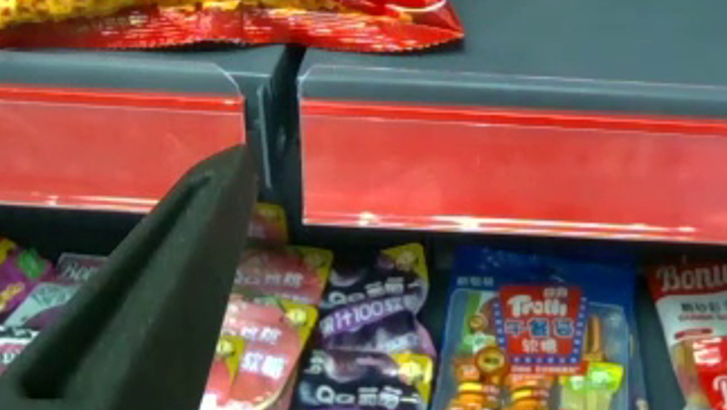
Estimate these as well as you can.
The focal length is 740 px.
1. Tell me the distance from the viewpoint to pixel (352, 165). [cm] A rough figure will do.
21 cm
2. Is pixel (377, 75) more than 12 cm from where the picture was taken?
Yes
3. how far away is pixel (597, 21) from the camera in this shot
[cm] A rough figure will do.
23 cm
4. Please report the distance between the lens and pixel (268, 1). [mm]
220 mm
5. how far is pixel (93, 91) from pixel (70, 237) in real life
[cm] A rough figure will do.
49 cm
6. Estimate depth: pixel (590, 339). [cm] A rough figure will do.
51 cm
